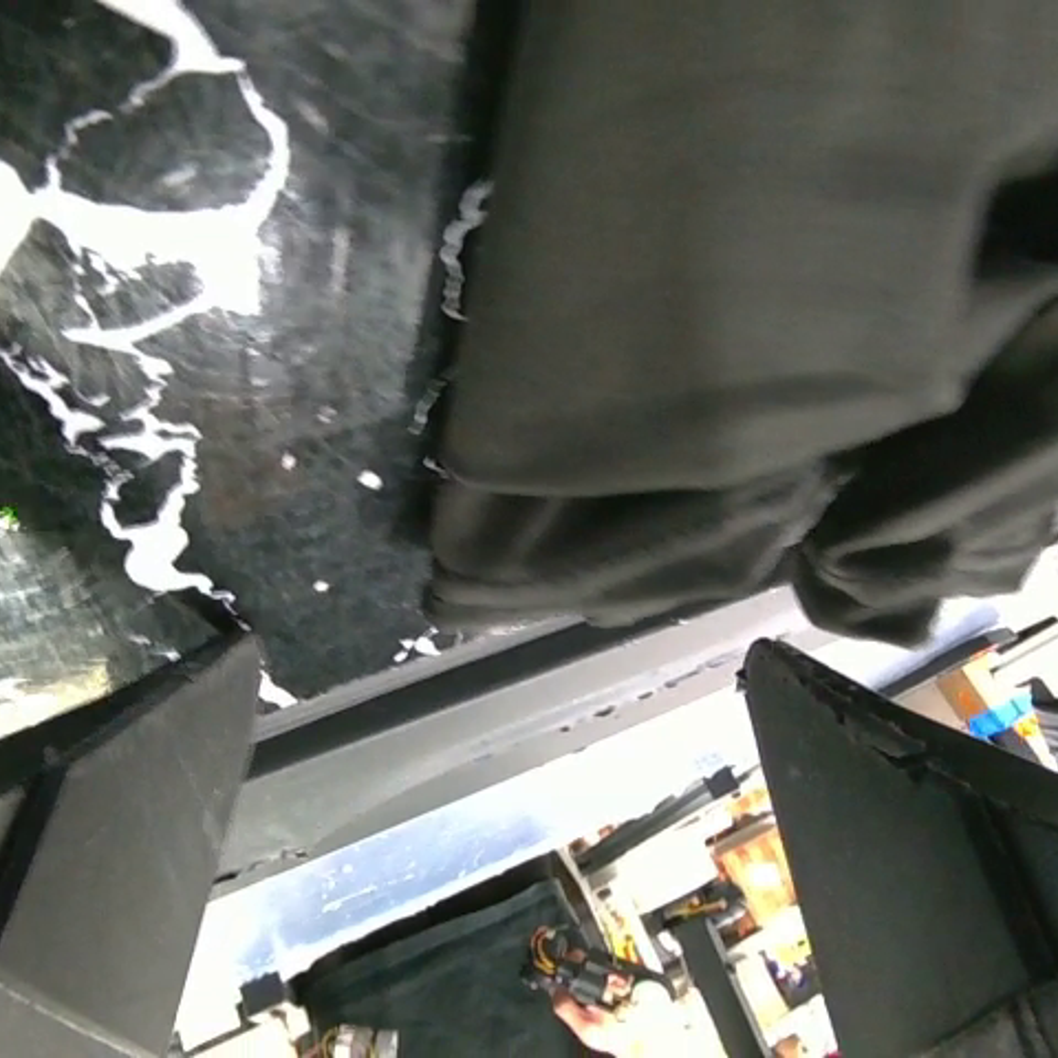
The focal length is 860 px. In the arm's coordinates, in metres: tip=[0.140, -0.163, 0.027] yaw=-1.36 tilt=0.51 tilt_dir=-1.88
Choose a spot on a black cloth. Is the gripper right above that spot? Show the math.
Black cloth: pixel (843, 281)
Spot straight below the gripper: (492, 624)
Gap right in the image ≈ 0.048 m
Gap up in the image ≈ 0.064 m
Image right, in the arm's axes = (cos(yaw), sin(yaw)) = (cos(-1.36), sin(-1.36)) = (0.209, -0.978)
Image up, in the arm's axes = (-sin(yaw), cos(yaw)) = (0.978, 0.209)
Move = gap right × image right + gap up × image up = 0.048 × (0.209, -0.978) + 0.064 × (0.978, 0.209) = (0.073, -0.034) m
New position = tip + move = (0.140, -0.163) + (0.073, -0.034) = (0.213, -0.197) m
Length of the move = √(0.073² + (-0.034)²) = 0.081 m
Lined up (within 0.02 m)? 0.081 ≥ 0.02, so no
